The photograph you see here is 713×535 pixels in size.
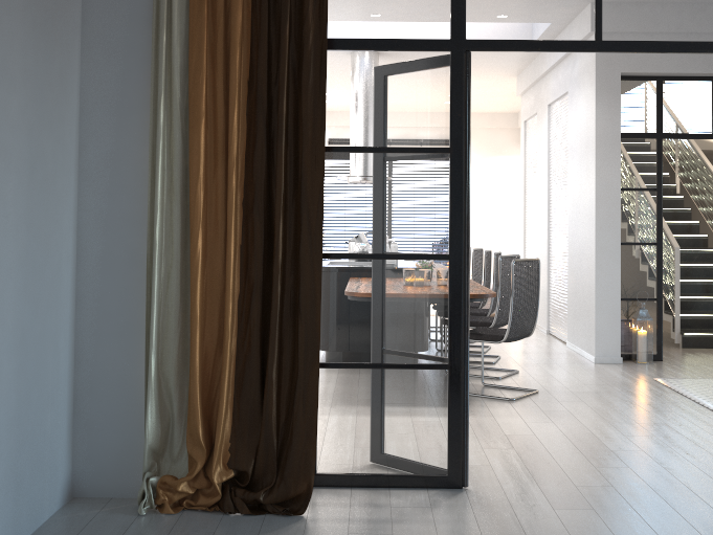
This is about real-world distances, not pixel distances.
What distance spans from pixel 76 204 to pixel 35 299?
64 cm

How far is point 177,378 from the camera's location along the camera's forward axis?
421cm

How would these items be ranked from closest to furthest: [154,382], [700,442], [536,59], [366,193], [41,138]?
[41,138], [154,382], [366,193], [700,442], [536,59]

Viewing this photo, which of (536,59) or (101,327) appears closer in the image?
(101,327)

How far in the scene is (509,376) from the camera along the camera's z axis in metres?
7.85

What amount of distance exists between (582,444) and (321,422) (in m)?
1.76

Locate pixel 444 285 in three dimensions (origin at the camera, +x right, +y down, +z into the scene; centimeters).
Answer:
(42, 8, 447)

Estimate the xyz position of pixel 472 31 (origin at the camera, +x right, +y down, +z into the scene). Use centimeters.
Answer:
(56, -114, 441)

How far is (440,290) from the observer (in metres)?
4.47

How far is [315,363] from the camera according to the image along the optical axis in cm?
405

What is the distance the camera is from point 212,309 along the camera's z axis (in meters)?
4.18

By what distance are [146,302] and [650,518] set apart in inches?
94.3

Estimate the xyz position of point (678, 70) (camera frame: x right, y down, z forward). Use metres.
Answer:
(3.01, -1.83, 8.53)

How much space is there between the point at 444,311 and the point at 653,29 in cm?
170

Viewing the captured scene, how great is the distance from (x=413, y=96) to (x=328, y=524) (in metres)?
1.98

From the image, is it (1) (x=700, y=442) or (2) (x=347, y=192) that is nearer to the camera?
(2) (x=347, y=192)

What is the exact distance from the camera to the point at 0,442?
3.46m

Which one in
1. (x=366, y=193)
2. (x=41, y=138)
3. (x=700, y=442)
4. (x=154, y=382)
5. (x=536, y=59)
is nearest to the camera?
(x=41, y=138)

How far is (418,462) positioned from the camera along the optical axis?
4.51 m

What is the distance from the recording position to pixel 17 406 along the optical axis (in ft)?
11.9

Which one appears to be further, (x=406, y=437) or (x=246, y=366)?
(x=406, y=437)

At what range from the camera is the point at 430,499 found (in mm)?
4325

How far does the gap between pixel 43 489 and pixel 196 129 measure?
165cm
